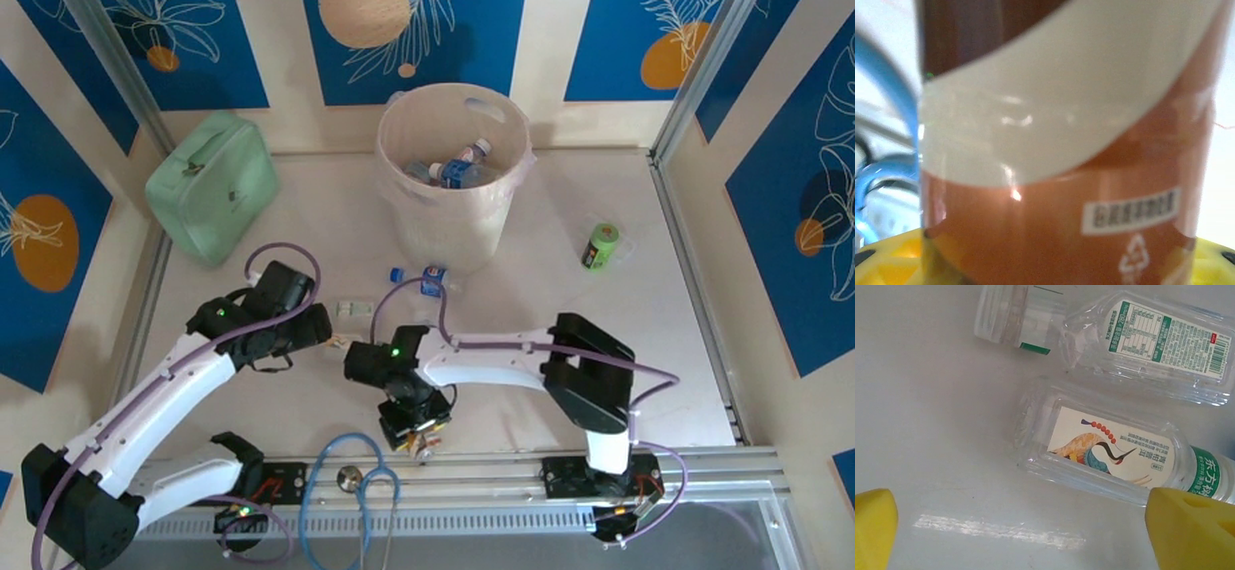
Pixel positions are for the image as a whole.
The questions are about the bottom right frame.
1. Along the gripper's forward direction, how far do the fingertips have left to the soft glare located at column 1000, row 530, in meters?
0.087 m
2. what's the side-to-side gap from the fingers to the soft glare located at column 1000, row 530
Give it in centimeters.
left: 1.3 cm
